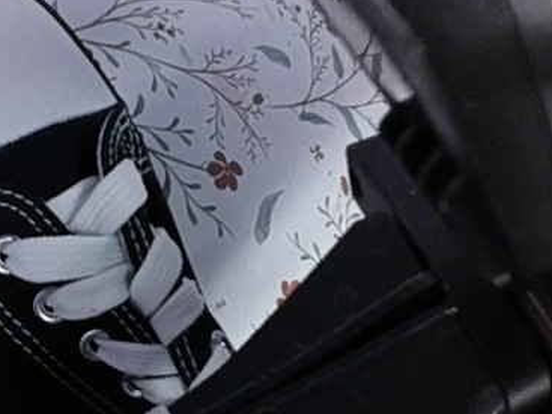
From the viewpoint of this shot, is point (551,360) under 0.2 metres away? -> yes
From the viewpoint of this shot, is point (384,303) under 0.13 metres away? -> yes
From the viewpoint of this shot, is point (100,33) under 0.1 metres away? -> no
